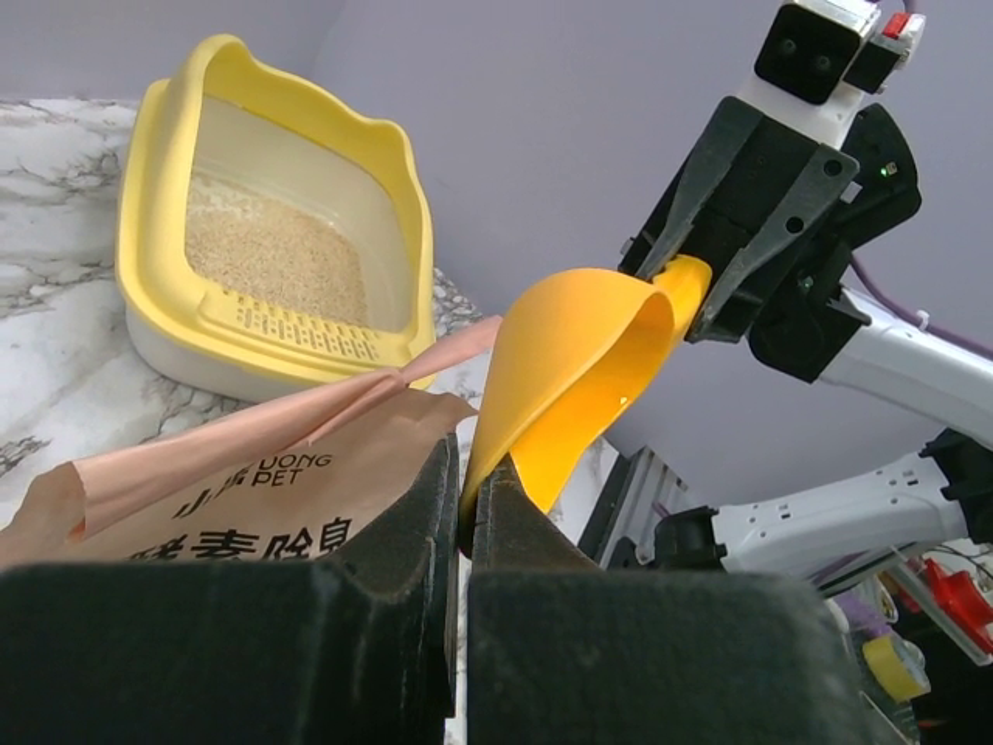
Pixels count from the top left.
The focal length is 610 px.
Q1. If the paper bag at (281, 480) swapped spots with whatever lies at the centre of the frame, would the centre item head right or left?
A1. Left.

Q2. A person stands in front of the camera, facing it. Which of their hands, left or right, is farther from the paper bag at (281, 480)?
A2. Left.

